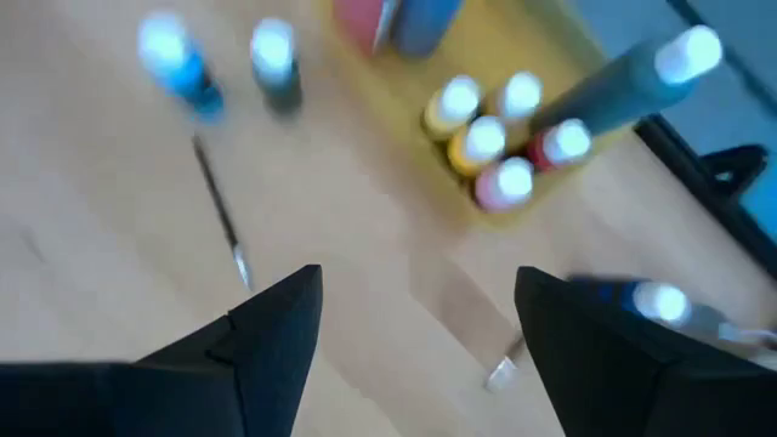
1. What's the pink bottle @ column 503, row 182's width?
approximately 3.2 cm
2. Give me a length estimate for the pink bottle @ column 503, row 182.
approximately 4.6 cm
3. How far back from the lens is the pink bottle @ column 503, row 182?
approximately 27.6 cm
